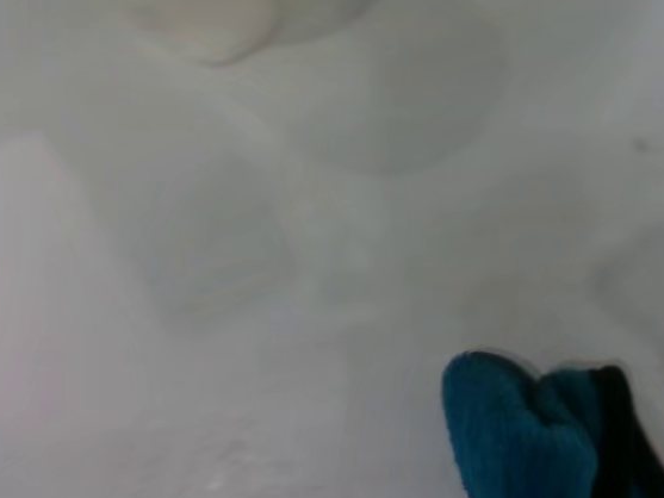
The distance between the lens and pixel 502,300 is 0.218 metres.
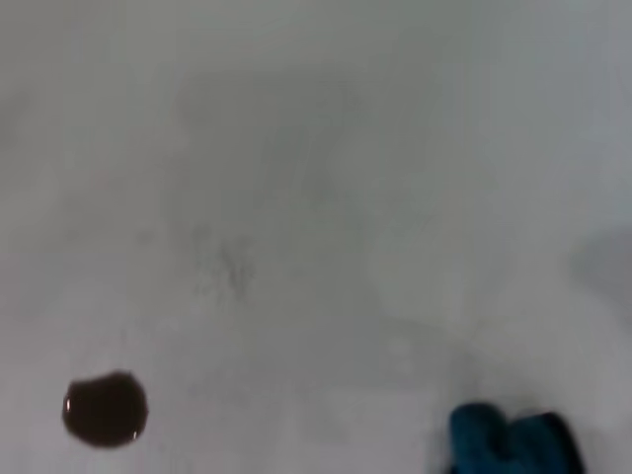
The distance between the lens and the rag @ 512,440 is 0.267 metres.
